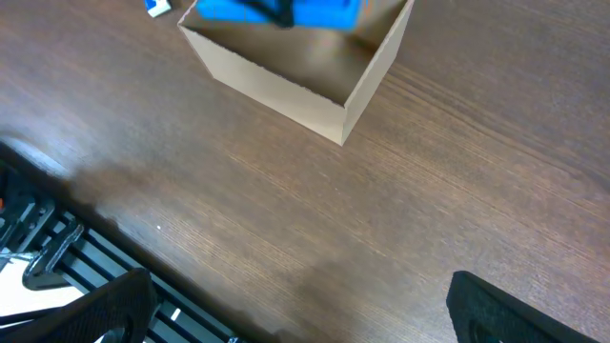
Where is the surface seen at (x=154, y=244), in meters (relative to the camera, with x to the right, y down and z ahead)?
(-0.172, 0.086, 0.359)

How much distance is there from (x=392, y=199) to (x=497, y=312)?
278 millimetres

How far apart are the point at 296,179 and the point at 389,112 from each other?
0.447 feet

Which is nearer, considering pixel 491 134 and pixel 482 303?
pixel 482 303

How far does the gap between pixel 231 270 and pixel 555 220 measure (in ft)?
1.15

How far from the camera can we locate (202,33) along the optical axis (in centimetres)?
33.9

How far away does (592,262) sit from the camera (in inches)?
12.20

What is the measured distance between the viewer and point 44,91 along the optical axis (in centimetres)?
42.6

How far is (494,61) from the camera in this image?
1.223 ft

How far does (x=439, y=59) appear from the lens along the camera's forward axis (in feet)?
1.25

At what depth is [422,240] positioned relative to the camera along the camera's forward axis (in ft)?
1.09

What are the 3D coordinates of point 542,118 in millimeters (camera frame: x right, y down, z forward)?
(275, -59, 350)

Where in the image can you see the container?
[315,91]

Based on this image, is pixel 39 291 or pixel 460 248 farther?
pixel 39 291

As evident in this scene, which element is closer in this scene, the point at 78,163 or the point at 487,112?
the point at 487,112

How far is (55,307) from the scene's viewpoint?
34.8 centimetres

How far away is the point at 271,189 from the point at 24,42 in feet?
1.43

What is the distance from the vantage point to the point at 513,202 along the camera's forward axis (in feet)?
1.09
